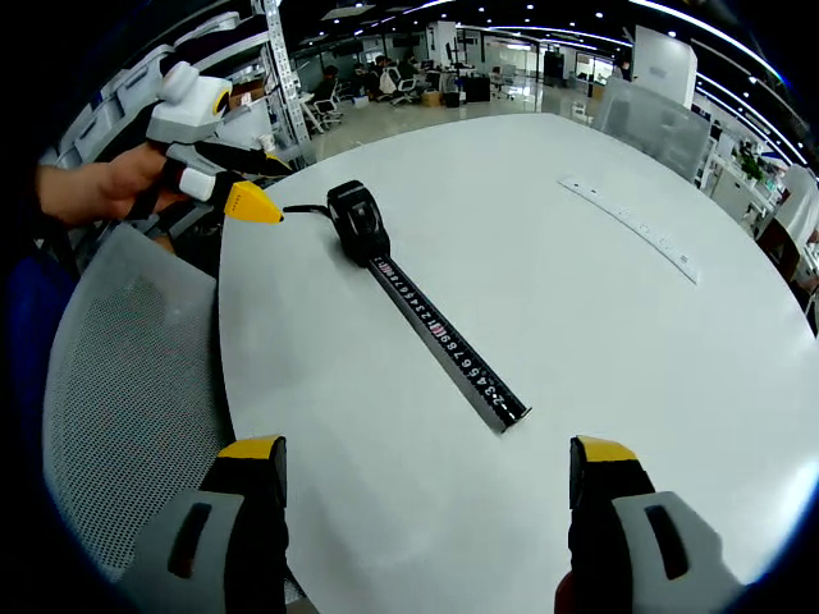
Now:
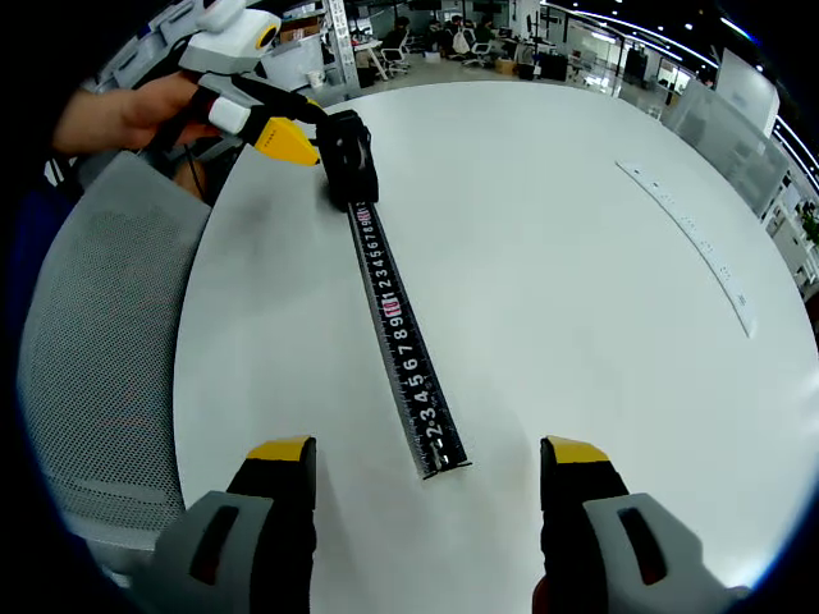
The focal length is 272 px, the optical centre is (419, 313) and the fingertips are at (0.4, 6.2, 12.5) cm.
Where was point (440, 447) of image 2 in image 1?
[506, 409]
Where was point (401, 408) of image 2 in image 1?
[469, 393]
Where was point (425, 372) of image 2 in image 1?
[478, 365]
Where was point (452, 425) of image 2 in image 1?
[509, 391]
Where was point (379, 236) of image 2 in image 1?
[405, 281]
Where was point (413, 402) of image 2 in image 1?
[478, 386]
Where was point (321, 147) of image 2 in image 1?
[339, 215]
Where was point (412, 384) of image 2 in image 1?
[472, 375]
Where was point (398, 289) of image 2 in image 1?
[438, 317]
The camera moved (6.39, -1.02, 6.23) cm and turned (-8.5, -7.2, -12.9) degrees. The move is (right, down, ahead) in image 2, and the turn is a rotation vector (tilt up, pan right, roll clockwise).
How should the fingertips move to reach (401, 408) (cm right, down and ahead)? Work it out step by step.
Same point in image 1: (469, 393)
Lens distortion: small
Corrected for the turn = (469, 393) rotated by (8.5, 7.2, 12.9) degrees = (488, 365)
Disparity in x = 488 - 401 = 87 px
Pixels from centre = 488 - 419 = 69 px
Depth = (focal length * move right - pixels from centre * move ahead) / disparity = (272 * 6.39 - 69 * 6.23) / 87 = (1738.08 - 429.87) / 87 = 1308.21 / 87 = 15.0 cm
Right of the camera ~ -1.1 cm
Down from the camera ~ 5.5 cm
From the fingertips = (right, down, depth) - fingertips = (-1.1, 5.5, 15.0) - (0.4, 6.2, 12.5) = (-1.5, -0.7, 2.5) cm
Between the fingers? no
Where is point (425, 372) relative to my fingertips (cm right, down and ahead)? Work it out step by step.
Same point in image 1: (478, 365)
Lens distortion: small
Corrected for the turn = (478, 365) rotated by (8.5, 7.2, 12.9) degrees = (504, 341)
Disparity in x = 504 - 425 = 79 px
Pixels from centre = 504 - 419 = 85 px
Depth = (focal length * move right - pixels from centre * move ahead) / disparity = (272 * 6.39 - 85 * 6.23) / 79 = (1738.08 - 529.55) / 79 = 1208.53 / 79 = 15.3 cm
Right of the camera = (x - centre x) * depth / focal length = (425 - 419) * 15.3 / 272 = 0.3 cm
Down from the camera = (y - centre y) * depth / focal length = (372 - 313) * 15.3 / 272 = 3.3 cm
From the fingertips = (right, down, depth) - fingertips = (0.3, 3.3, 15.3) - (0.4, 6.2, 12.5) = (-0.1, -2.9, 2.8) cm
Between the fingers? no
